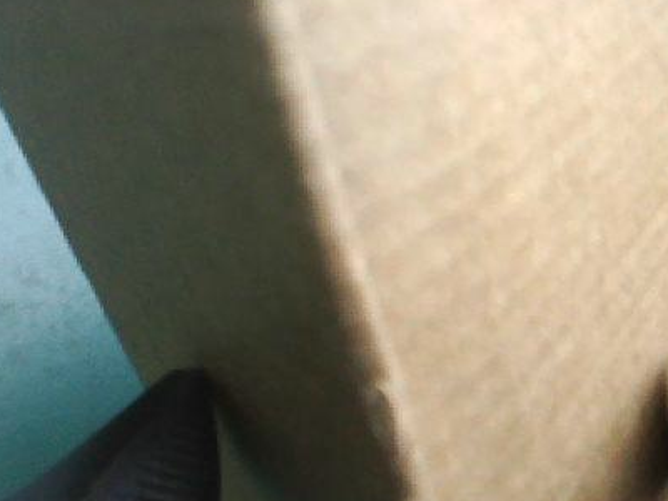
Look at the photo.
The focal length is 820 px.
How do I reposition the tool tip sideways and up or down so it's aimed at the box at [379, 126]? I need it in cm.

1 cm to the left, then 5 cm up

